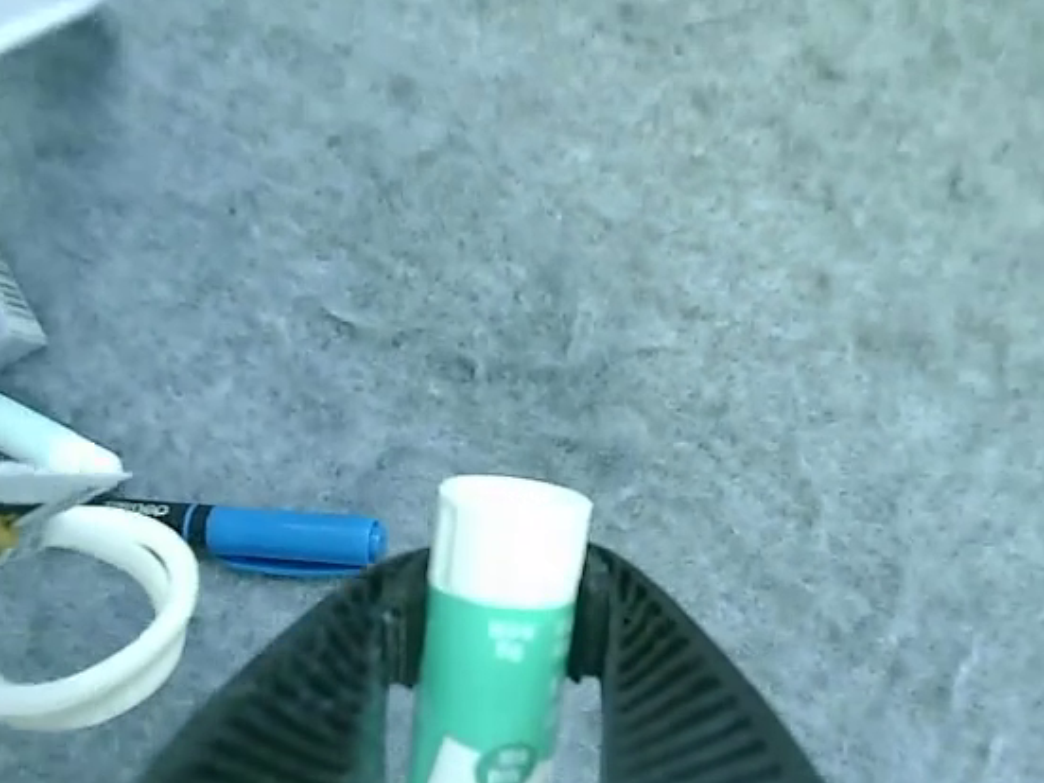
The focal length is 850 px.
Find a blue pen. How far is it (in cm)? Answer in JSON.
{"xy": [277, 543], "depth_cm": 20.2}
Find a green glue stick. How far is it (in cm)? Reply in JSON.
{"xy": [507, 553], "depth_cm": 11.2}
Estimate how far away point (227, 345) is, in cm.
22.3
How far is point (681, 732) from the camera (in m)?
0.09
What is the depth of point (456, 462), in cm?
21.8
